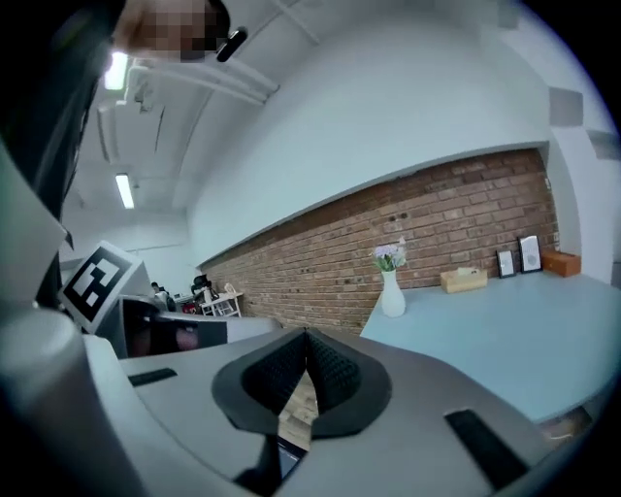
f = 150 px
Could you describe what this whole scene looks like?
A wide fisheye view shows an indoor room with white walls, a stretch of exposed brick and pipes along the ceiling. A light blue table on the right holds several small items, including flowers in a vase. Grey and black gripper parts fill the foreground, with a black-and-white square marker on the left.

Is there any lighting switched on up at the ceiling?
Yes, there are bright lights on.

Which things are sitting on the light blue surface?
A white vase with flowers, a tissue box, two frames and a brown box

is the spot at (x=315, y=322) behind the spot at (x=384, y=314) depth-wise
Return a boolean.
True

Find the depth of the vase at (x=393, y=296). [centimeters] Roughly is fine.
56 cm

For this image, is the camera closer to the spot at (x=277, y=143) or not, when compared with the spot at (x=190, y=262)? Return a boolean.
True

